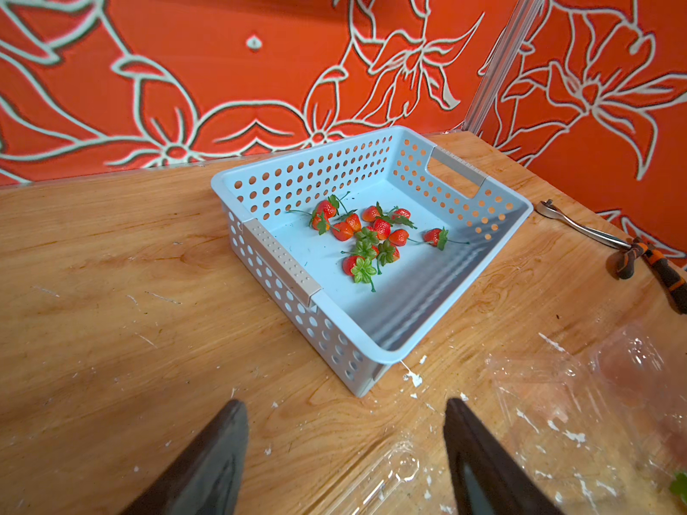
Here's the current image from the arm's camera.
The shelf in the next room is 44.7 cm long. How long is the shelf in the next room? The shelf in the next room is 44.7 cm long.
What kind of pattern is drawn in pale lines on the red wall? Large outlined flowers
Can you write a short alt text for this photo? A handful of strawberries sits in a plastic basket on a wooden table beside a red floral wall.
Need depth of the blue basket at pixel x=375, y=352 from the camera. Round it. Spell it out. seven inches
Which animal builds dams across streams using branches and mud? The beaver
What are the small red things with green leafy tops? They are strawberries.
